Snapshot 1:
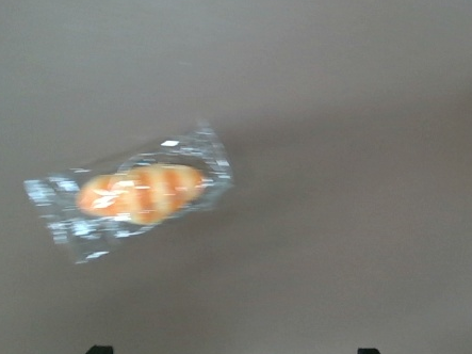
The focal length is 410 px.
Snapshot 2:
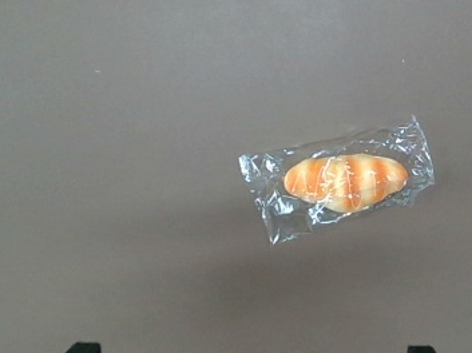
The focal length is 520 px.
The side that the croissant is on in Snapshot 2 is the right.
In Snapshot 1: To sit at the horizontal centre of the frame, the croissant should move right.
